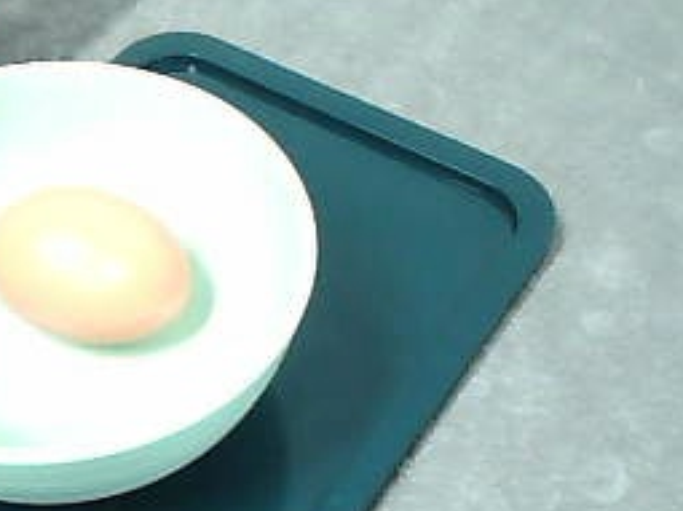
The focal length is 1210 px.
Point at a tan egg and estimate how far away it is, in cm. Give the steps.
Pixel: (87, 266)
Edges: (61, 333), (116, 196)
Apparent size = sqrt((116 - 61)^2 + (333 - 196)^2) = 148 px
Physical size ≈ 4.4 cm
Depth = focal length * physical size / apparent size = 1210 * 4.4 / 148 = 36.0 cm
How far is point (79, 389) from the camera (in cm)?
34.0
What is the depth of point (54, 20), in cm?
44.8
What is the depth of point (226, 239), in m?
0.34
